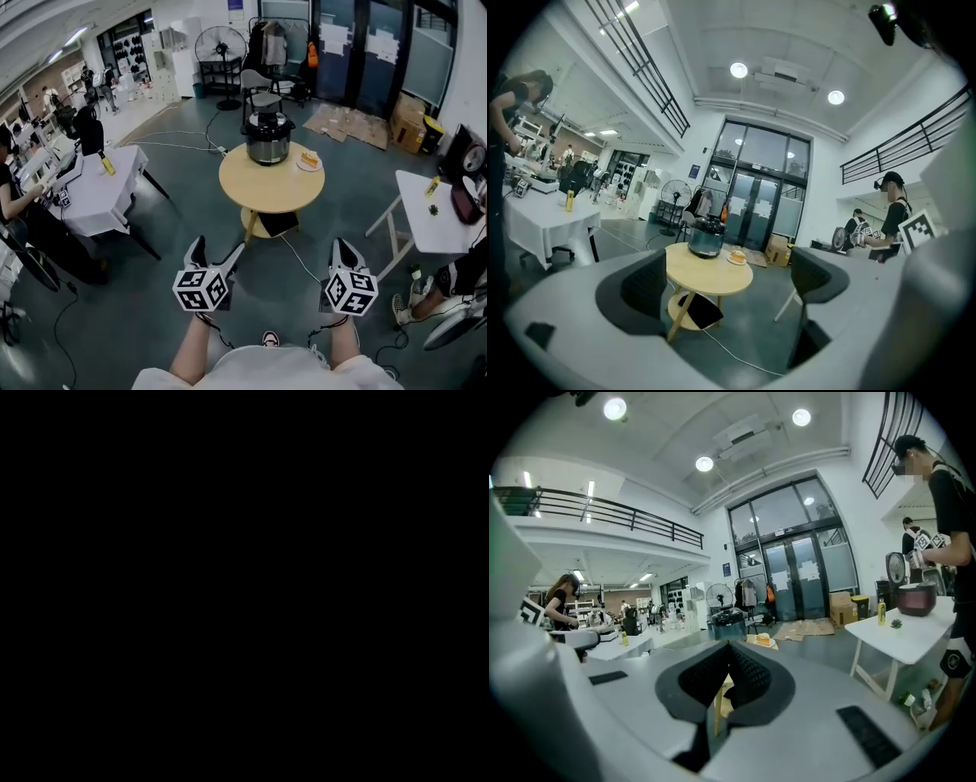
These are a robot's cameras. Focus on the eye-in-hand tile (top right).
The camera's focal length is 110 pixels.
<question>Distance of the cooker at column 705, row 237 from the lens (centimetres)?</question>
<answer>70.1 centimetres</answer>
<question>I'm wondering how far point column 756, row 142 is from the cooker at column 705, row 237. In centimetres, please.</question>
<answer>416.9 centimetres</answer>
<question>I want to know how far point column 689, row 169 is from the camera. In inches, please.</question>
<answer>143.1 inches</answer>
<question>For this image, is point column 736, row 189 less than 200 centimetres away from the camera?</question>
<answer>no</answer>
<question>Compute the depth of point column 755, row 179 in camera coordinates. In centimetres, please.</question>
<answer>378.7 centimetres</answer>
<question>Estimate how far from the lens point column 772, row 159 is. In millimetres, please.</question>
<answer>3913 millimetres</answer>
